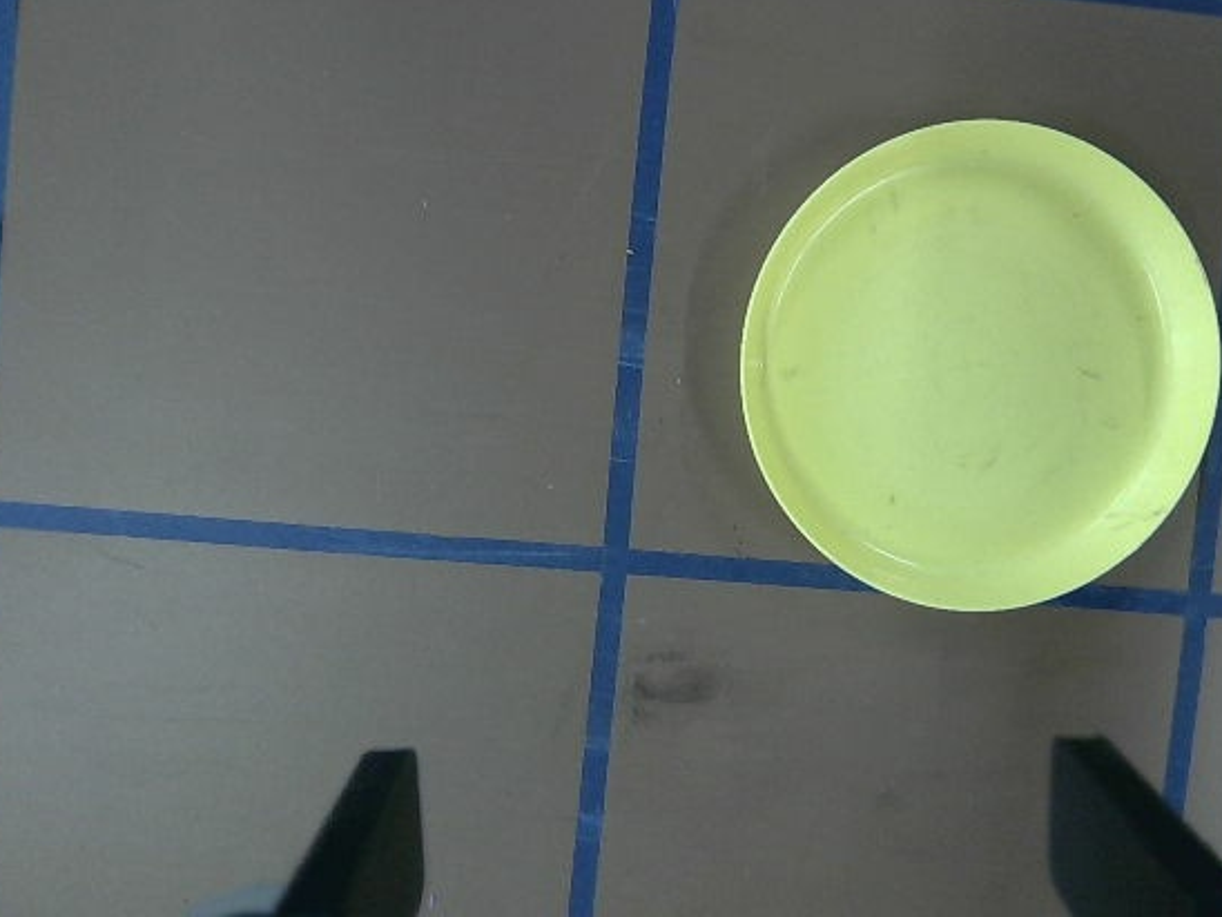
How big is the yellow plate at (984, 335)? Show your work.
Real size ≈ 18.4 cm
Edge pixels: (980, 121), (980, 607)
Size in pixels = 607 - 121 = 486 px
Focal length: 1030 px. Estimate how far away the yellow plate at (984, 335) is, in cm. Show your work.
Distance from the camera = focal length · real size / size in pixels = 1030 · 18.4 / 486 = 39.0 cm
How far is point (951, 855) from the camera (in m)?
0.42
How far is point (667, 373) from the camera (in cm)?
39.7
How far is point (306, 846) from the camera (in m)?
0.40
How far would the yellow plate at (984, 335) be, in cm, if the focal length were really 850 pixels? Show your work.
Distance from the camera = focal length · real size / size in pixels = 850 · 18.4 / 486 = 32.2 cm
